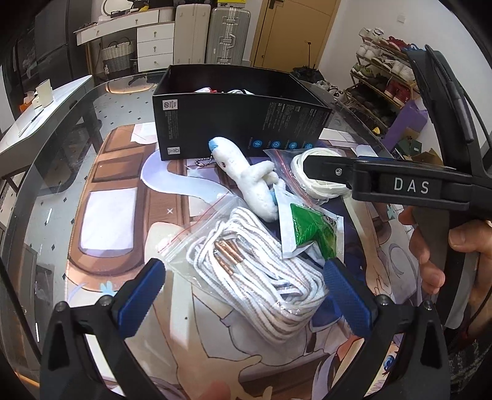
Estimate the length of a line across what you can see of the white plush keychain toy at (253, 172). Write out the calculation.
True span ≈ 3.6 cm
Endpoints: (236, 185), (270, 160)
Apparent span = √((270 − 236)² + (185 − 160)²) = 42 px
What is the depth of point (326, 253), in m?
0.131
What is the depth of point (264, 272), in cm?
11.8
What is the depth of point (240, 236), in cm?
12.9
